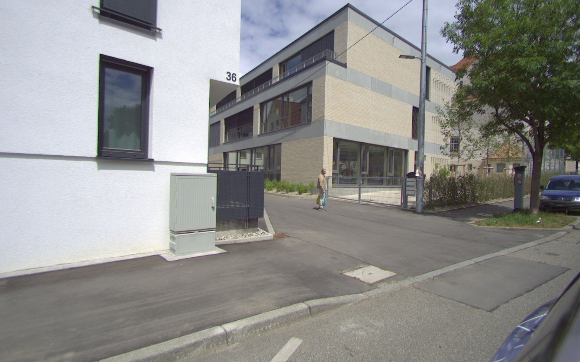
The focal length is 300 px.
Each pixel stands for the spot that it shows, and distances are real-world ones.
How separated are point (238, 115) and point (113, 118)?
24914 millimetres

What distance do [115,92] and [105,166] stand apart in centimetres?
130

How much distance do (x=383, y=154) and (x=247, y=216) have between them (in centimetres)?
2193

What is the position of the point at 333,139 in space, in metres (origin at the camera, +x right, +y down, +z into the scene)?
(2.94, -2.23, 18.39)

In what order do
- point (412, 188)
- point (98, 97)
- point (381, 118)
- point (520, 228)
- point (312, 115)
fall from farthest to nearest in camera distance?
1. point (381, 118)
2. point (312, 115)
3. point (412, 188)
4. point (520, 228)
5. point (98, 97)

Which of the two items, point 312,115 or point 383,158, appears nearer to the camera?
point 312,115

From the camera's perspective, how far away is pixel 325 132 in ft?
58.4

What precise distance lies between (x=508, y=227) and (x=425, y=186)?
3552 millimetres

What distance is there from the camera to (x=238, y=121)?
96.5ft

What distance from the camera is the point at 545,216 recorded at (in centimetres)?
1031

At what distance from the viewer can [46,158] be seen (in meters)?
4.35

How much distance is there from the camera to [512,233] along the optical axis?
26.0 feet

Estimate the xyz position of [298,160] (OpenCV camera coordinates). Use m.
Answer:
(0.82, -1.11, 20.09)

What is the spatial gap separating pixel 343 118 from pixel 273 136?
244 inches

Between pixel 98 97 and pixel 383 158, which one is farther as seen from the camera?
pixel 383 158

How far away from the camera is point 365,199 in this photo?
15316 millimetres

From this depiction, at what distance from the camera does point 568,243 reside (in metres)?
7.09

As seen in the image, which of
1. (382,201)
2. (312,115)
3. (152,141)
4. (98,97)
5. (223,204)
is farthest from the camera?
(312,115)

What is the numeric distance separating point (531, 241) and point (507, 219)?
10.1ft

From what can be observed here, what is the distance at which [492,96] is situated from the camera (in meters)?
9.61

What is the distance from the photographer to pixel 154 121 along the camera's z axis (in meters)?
5.28

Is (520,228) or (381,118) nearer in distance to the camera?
(520,228)

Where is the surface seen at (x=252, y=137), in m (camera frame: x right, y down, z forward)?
(-2.98, -3.35, 26.23)
